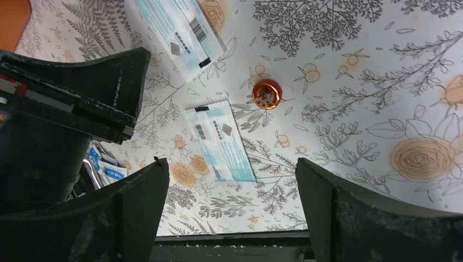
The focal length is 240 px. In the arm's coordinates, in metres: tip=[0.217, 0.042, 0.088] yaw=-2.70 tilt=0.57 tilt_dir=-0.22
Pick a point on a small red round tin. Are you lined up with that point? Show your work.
Small red round tin: at (267, 94)
Where the gripper would land: (276, 110)
Gap right in the image ~ -0.007 m
Gap up in the image ~ 0.018 m
Image right, in the arm's axes = (cos(yaw), sin(yaw)) = (cos(-2.70), sin(-2.70)) = (-0.904, -0.427)
Image up, in the arm's axes = (-sin(yaw), cos(yaw)) = (0.427, -0.904)
Move = gap right * image right + gap up * image up = -0.007 * (-0.904, -0.427) + 0.018 * (0.427, -0.904) = (0.014, -0.013) m
Goal = tip + move = (0.217, 0.042) + (0.014, -0.013) = (0.231, 0.029) m
Distance to move = sqrt(0.014**2 + (-0.013)**2) = 0.019 m
Lined up (within 0.02 m)? 0.019 < 0.02, so yes
